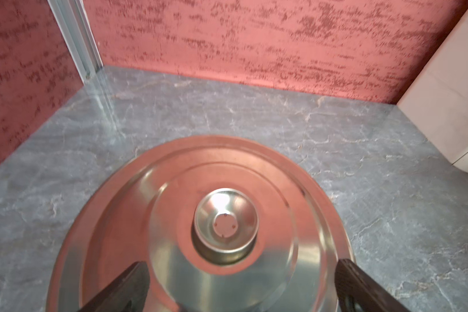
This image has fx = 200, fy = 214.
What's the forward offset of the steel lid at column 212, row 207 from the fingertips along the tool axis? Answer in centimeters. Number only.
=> 8.2
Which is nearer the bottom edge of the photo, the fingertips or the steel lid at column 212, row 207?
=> the fingertips
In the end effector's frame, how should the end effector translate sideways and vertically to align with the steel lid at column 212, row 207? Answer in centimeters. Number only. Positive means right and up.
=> [-2.8, -3.3]
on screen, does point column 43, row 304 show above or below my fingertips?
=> below
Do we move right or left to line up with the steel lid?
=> left
